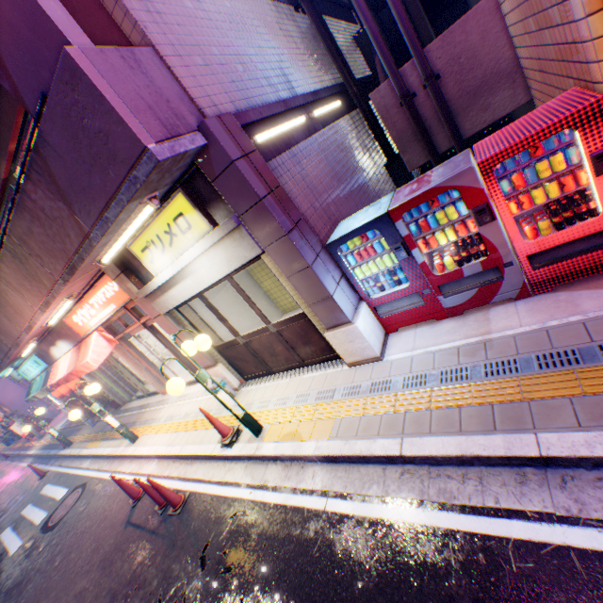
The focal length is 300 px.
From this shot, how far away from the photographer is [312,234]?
486 centimetres

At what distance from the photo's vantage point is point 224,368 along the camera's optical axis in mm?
7430

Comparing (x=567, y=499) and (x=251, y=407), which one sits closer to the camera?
(x=567, y=499)

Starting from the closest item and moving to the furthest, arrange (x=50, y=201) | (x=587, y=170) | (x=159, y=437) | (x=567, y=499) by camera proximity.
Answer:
1. (x=567, y=499)
2. (x=587, y=170)
3. (x=50, y=201)
4. (x=159, y=437)

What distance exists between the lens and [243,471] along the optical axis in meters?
5.39

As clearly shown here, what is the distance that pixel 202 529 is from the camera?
4918mm

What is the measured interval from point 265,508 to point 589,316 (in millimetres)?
4941

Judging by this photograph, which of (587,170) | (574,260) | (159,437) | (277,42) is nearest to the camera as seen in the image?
(587,170)

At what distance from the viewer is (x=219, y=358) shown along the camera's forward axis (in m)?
7.33

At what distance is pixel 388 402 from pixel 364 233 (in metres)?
2.50

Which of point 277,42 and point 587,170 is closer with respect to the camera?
point 587,170

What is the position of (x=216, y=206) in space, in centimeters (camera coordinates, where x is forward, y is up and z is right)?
(472, 148, -134)

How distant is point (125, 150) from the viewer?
335 centimetres

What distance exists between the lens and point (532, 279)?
13.3 feet

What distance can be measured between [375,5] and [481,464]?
59.3 ft

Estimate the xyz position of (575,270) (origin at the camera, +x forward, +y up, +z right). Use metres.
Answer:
(3.82, 0.39, 3.47)

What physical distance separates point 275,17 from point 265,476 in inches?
373

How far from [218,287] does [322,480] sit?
18.4 ft

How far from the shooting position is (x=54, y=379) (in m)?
11.6

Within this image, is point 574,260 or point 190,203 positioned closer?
point 574,260

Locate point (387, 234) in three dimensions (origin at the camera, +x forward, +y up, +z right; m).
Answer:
(4.41, 0.99, 1.26)

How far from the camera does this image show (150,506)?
6.37 meters

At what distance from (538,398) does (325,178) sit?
501 cm
